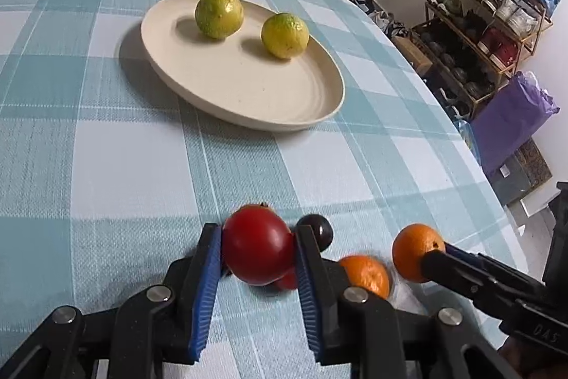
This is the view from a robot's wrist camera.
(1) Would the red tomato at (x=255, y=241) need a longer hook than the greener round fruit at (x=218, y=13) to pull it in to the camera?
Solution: no
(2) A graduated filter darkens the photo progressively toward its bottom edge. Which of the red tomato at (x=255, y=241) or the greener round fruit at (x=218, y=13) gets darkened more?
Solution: the red tomato
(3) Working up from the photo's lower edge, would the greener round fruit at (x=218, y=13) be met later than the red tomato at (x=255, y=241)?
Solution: yes
